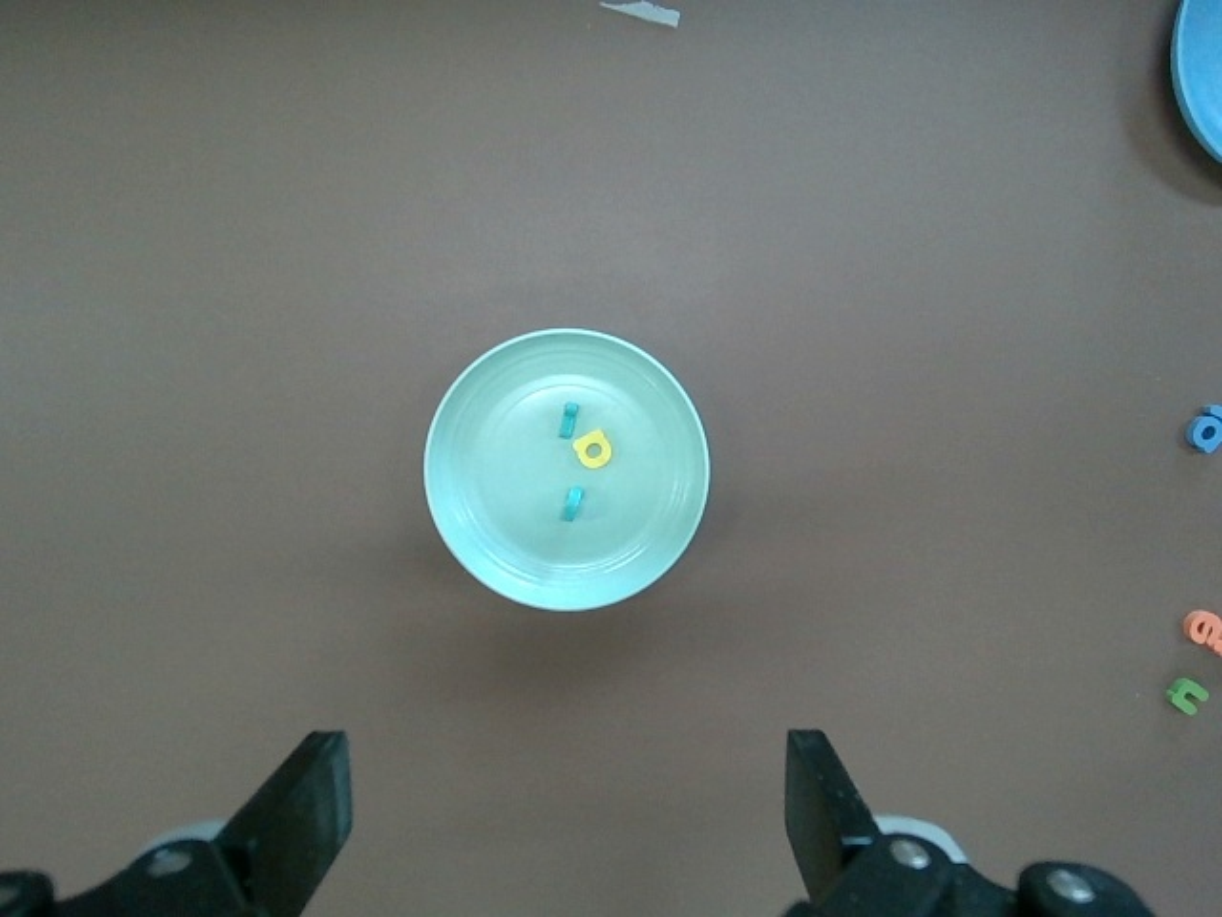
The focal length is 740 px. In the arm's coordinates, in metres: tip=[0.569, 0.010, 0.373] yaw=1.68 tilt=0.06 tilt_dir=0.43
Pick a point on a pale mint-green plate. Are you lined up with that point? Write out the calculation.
Pale mint-green plate: pixel (480, 537)
Going straight down, the gripper lands at: (592, 476)
Gap right in the picture ≈ -0.081 m
Gap up in the picture ≈ -0.041 m
Picture right, in the arm's axes = (cos(yaw), sin(yaw)) = (cos(1.68), sin(1.68)) = (-0.109, 0.994)
Picture up, in the arm's axes = (-sin(yaw), cos(yaw)) = (-0.994, -0.109)
Move = gap right * picture right + gap up * picture up = -0.081 * (-0.109, 0.994) + (-0.041) * (-0.994, -0.109) = (0.050, -0.076) m
Goal = tip + move = (0.569, 0.010) + (0.050, -0.076) = (0.619, -0.066) m
Distance to move = sqrt(0.050^2 + (-0.076)^2) = 0.091 m
Lined up (within 0.02 m)? 0.091 >= 0.02, so no
